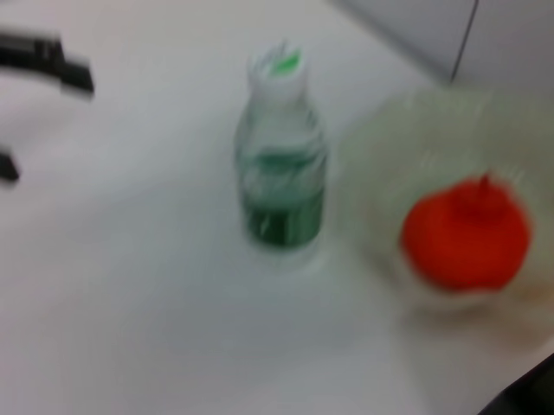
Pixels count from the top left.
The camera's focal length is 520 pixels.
Input: Between the plate at (415, 129) and the bottle at (281, 163), which is further from where the shot was taken?
Output: the plate
Input: What depth would a depth sensor at the camera report for the spot at (48, 310)? (in centimetres) No need to be exact. Spell it out.
Output: thirty-eight centimetres
Input: Find the depth of the spot at (177, 154). (in centimetres) No need to be exact. Spell it out.
Output: forty-seven centimetres
Input: The spot at (385, 35) is how far from the camera? (in centimetres) No need to be exact. Spell it out.
Output: fifty-eight centimetres
